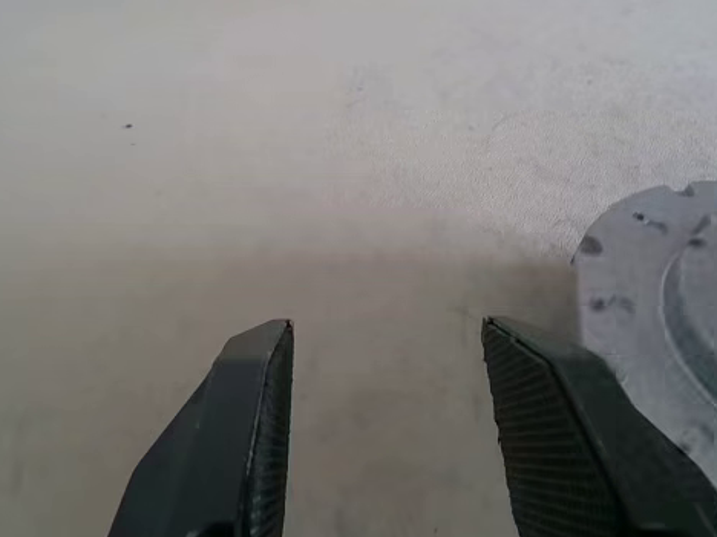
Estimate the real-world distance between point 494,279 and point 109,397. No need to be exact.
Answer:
4 inches.
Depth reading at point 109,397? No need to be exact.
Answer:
5 inches.
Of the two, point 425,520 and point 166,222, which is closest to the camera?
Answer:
Point 425,520.
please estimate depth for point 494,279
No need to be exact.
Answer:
7 inches.
